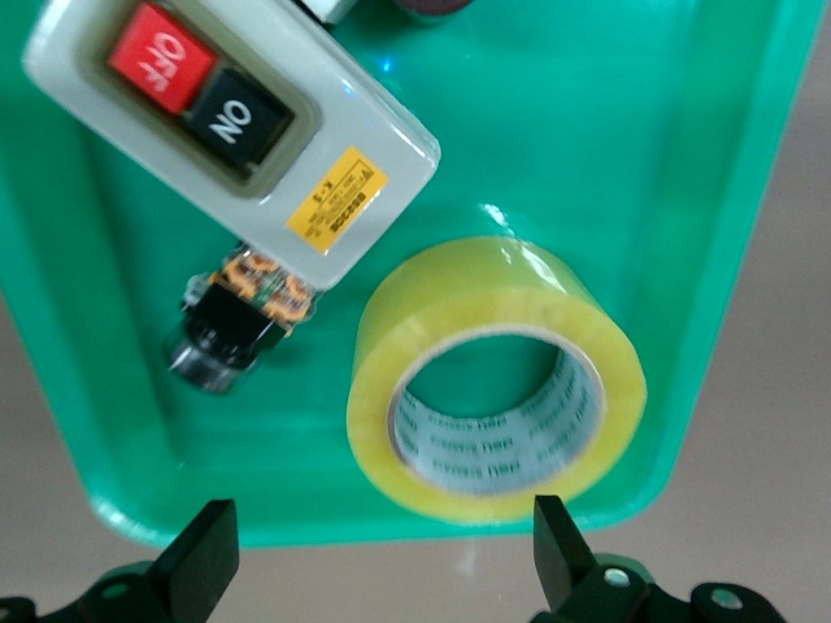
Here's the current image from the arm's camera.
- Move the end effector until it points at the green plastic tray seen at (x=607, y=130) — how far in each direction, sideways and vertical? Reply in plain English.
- Go 79 mm right and 129 mm up.
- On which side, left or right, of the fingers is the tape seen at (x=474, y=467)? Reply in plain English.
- I'm going with right.
